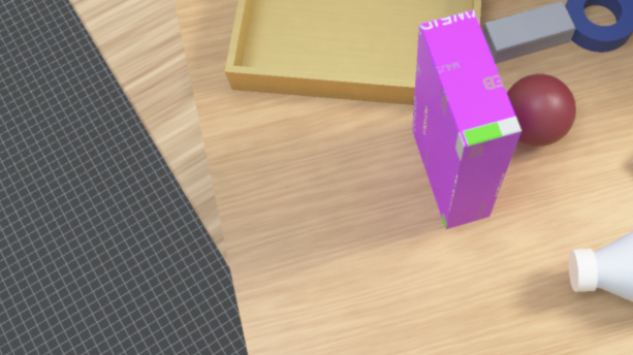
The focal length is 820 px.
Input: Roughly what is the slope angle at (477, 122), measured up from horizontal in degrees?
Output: 0°.
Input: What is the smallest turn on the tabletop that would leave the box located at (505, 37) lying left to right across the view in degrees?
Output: 16°.
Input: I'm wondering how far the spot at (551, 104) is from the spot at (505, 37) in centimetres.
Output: 8.6 centimeters.
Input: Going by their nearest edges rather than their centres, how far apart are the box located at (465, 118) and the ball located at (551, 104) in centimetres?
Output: 3.2 centimeters.
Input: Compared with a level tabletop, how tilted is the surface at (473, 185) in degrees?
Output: 90°.
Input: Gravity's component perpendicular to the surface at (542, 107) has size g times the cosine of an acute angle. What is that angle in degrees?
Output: 22°.
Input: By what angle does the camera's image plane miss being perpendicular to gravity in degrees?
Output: 21°.
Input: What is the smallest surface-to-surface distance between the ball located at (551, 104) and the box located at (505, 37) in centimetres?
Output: 3.4 centimeters.
